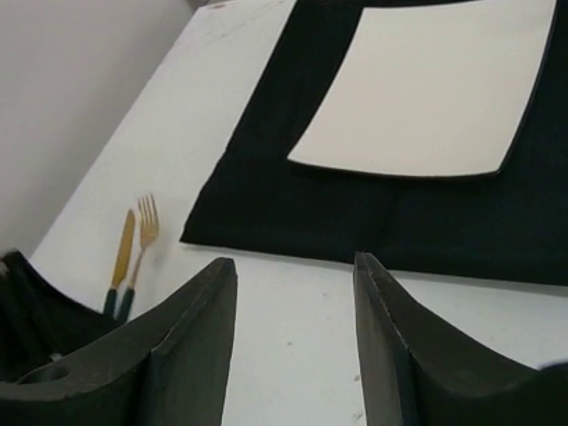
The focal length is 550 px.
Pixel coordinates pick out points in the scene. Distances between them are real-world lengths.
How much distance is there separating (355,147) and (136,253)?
0.916 ft

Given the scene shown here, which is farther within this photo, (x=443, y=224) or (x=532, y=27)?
(x=532, y=27)

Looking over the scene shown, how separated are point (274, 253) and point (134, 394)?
1.422 feet

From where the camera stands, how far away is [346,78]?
55.6cm

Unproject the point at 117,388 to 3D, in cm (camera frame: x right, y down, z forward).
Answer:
(-1.9, 2.1, 6.6)

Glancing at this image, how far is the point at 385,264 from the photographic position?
0.424 meters

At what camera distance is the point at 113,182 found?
2.413 feet

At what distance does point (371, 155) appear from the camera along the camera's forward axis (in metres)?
0.482

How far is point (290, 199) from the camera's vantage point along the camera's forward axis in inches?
20.22

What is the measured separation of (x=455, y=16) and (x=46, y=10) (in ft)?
1.929

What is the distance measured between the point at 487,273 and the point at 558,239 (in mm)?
52

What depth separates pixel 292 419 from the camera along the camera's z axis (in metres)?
0.409

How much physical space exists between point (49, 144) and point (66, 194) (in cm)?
7.9

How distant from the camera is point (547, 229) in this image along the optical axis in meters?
0.365

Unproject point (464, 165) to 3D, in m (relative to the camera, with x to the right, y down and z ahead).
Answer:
(0.139, -0.037, 0.417)

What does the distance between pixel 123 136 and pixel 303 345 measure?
1.570ft

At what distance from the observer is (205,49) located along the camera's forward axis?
807 millimetres

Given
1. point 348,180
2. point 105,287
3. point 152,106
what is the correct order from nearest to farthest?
point 348,180, point 105,287, point 152,106

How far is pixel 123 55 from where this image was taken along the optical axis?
899 mm

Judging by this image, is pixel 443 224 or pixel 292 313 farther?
pixel 292 313

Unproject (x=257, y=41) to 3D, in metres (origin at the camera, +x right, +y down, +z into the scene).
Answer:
(-0.035, -0.232, 0.740)

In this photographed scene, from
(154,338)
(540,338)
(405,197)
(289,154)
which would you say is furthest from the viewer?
(289,154)

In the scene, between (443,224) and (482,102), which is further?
(482,102)
